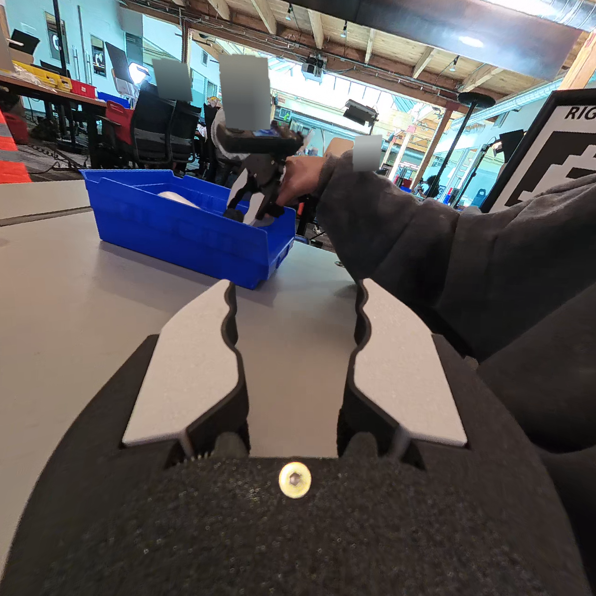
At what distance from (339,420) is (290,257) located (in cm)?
40.3

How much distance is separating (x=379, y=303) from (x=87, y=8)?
7958 millimetres

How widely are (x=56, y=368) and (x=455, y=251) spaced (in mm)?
474

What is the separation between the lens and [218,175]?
83.19 inches

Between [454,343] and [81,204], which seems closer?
[454,343]

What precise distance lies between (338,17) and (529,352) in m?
4.603

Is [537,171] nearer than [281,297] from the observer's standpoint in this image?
No

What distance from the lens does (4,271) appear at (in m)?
0.297

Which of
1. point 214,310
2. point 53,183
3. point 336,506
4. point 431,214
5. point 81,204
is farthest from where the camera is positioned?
point 53,183

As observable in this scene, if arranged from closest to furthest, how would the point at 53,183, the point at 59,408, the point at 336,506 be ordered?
1. the point at 336,506
2. the point at 59,408
3. the point at 53,183

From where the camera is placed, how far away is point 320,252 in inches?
26.81

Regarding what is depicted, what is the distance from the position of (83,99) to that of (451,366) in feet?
11.043

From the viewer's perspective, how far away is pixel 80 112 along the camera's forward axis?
371.3 centimetres

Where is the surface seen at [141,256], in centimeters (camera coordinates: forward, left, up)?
(41.1, 24.7, 6.6)

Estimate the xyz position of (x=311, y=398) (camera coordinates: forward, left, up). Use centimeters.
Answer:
(25.8, -1.4, -10.0)

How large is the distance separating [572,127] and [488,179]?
532.4cm

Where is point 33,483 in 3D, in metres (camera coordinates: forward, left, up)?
(0.150, 0.154, -0.108)

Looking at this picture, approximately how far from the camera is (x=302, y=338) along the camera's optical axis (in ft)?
1.108

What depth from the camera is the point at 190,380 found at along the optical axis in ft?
0.239

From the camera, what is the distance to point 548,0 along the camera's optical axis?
95.26 inches

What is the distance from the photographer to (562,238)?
0.283 m

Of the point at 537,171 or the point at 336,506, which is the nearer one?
the point at 336,506

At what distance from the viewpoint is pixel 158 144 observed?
2.684 metres
